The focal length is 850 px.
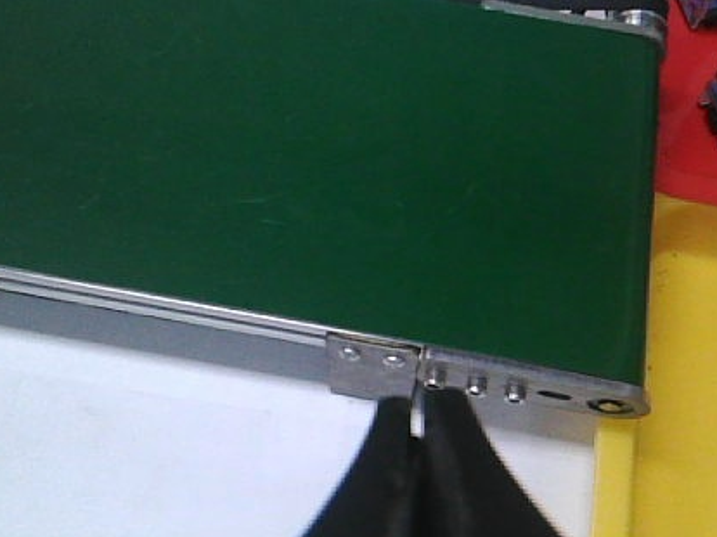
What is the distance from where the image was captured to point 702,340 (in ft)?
1.192

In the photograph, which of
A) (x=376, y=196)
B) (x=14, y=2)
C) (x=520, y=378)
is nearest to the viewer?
(x=520, y=378)

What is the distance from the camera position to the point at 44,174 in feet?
1.028

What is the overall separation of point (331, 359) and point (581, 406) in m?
0.090

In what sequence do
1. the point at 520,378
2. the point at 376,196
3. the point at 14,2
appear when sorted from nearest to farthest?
the point at 520,378, the point at 376,196, the point at 14,2

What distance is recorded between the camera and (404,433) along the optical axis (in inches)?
3.93

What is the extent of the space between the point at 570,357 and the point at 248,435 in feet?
0.444

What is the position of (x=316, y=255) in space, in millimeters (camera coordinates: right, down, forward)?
(-15, -5, 303)

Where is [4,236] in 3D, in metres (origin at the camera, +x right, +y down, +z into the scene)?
(-0.121, -0.011, 0.304)

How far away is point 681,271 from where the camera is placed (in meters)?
0.376

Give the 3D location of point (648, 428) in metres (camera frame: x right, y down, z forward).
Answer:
(0.119, 0.066, 0.349)

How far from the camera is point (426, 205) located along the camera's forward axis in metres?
0.312

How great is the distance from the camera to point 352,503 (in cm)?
8.6

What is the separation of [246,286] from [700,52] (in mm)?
274

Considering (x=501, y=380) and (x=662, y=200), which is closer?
(x=501, y=380)

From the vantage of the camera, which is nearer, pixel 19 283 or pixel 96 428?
pixel 19 283

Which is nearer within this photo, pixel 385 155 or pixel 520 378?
pixel 520 378

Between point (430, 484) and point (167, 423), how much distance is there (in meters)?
0.275

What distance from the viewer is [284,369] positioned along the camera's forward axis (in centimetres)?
36.0

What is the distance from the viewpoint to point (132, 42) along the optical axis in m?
0.336

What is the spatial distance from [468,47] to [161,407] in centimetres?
19.0

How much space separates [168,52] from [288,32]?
0.154 feet

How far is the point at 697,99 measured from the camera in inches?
16.26
